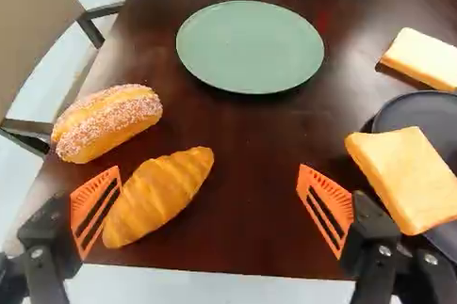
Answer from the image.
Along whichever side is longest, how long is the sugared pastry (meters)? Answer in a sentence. It's about 0.131m long.
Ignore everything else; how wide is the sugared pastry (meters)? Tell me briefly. Around 0.069m across.
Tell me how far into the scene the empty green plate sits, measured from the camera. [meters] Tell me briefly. About 0.393m from the camera.
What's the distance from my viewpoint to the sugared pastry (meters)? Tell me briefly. 0.257m, roughly.
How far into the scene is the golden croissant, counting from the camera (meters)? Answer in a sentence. That's 0.220m.
